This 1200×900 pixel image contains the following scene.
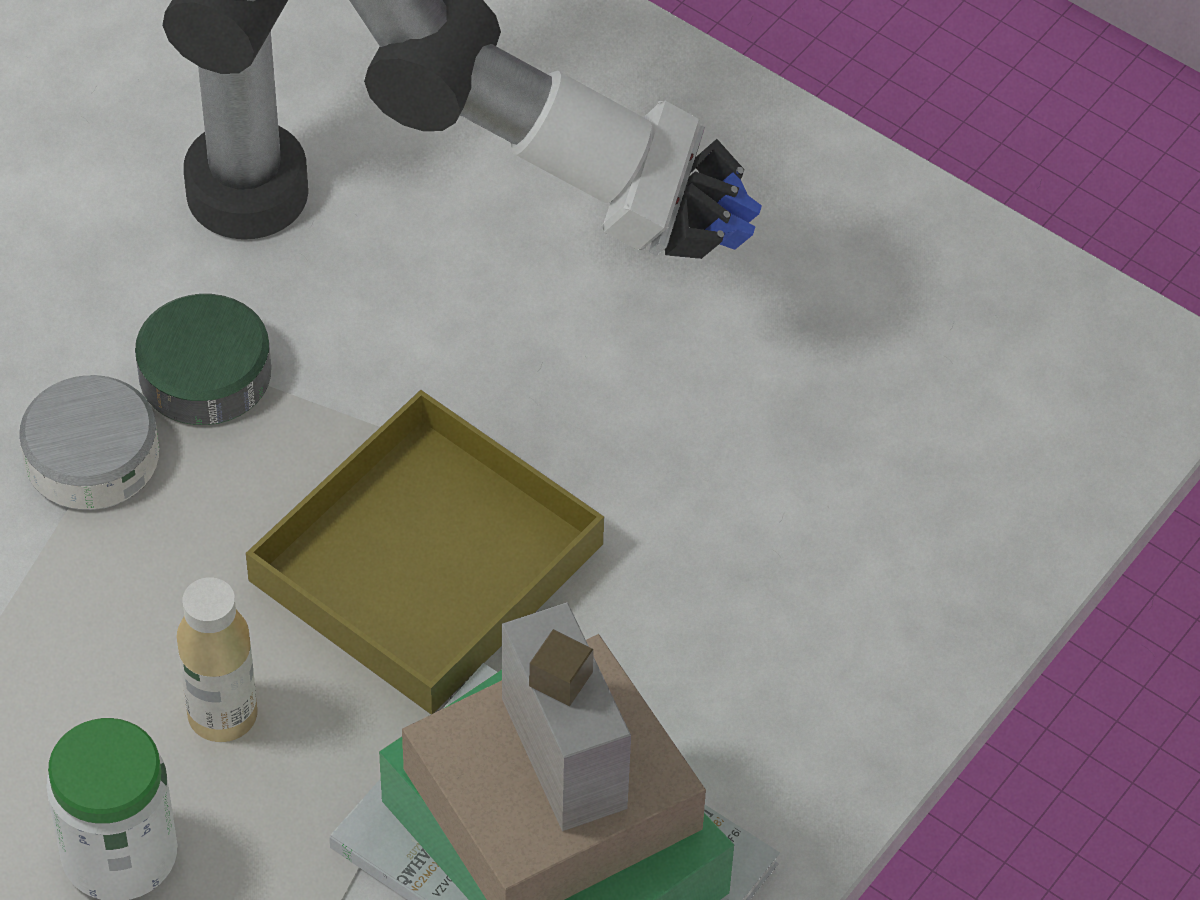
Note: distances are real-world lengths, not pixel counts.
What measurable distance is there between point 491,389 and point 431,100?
238 millimetres

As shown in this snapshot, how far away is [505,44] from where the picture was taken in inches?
100.10

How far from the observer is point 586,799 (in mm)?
2026

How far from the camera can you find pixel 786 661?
2.257 metres

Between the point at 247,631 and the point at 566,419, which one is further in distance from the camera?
the point at 566,419

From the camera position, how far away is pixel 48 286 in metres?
2.413

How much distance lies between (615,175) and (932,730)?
0.387m

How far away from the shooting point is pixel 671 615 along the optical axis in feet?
7.462

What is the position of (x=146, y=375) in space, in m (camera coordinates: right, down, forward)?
(-0.286, -0.047, 2.330)

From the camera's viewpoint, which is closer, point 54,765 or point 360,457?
point 54,765

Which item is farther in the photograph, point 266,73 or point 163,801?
point 266,73

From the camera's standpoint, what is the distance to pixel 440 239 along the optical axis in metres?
2.442

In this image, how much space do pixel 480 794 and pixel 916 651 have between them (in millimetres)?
339

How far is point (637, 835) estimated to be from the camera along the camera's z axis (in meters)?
2.061

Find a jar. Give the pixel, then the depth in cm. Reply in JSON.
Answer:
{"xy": [111, 809], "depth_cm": 206.5}

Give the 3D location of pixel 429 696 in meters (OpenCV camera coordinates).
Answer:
(-0.102, 0.148, 2.211)

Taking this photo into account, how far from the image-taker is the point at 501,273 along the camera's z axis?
2427 millimetres

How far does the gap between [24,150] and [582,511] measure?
48.7 centimetres
